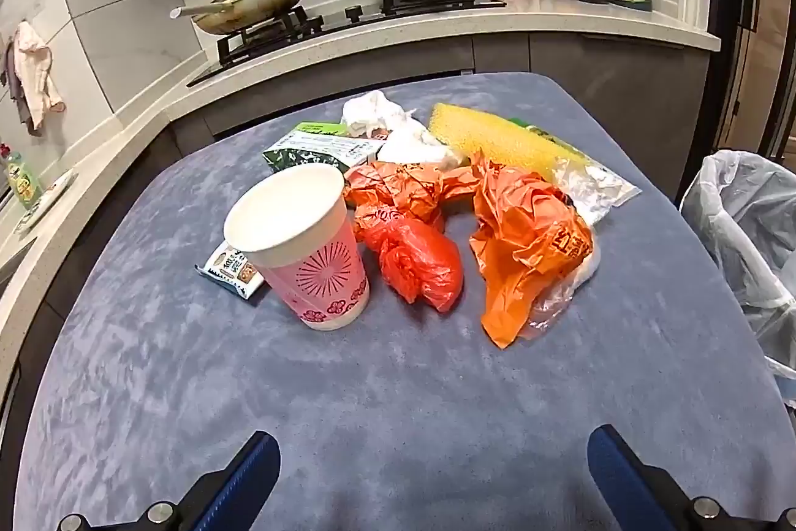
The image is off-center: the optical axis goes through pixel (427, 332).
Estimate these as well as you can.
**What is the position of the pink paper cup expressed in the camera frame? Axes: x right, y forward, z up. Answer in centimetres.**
(-5.9, 17.3, 3.2)

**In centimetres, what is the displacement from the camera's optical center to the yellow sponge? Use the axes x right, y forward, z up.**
(5.3, 24.9, 13.2)

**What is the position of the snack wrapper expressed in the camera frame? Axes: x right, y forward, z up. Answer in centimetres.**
(-15.6, 26.5, 3.7)

